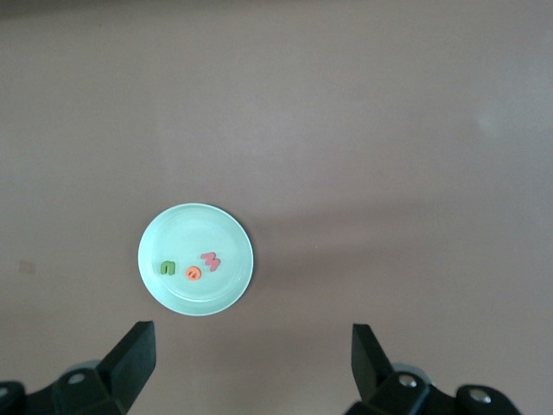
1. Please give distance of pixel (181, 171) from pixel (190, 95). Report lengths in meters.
My estimate is 0.130 m.
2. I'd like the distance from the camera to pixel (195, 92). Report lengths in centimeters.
Maybe 56.6 cm.
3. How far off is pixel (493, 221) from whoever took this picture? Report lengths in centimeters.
Somewhere near 58.4 cm.
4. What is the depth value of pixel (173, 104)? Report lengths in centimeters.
Looks like 56.9 cm.
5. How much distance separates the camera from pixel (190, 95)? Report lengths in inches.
Looks like 22.3 in.
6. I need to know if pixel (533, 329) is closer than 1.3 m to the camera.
Yes.
